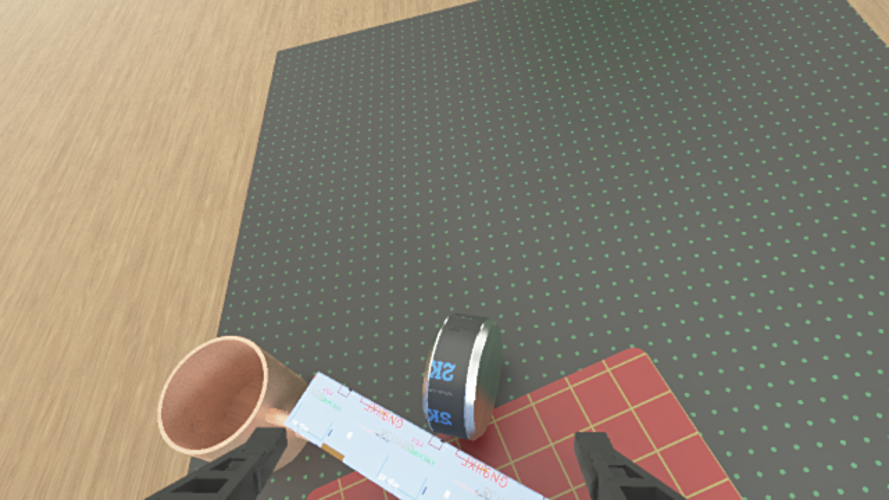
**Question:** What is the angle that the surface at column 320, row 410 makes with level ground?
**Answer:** Around 0 degrees

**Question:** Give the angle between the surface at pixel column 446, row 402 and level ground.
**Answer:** Around 43 degrees

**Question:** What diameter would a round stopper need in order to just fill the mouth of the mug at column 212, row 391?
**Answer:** Around 7.9cm

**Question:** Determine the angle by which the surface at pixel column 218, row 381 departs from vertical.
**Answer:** Around 0 degrees

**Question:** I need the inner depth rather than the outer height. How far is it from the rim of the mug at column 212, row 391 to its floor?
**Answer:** Around 7.5cm

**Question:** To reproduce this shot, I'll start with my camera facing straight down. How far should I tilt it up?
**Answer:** Around 35 degrees

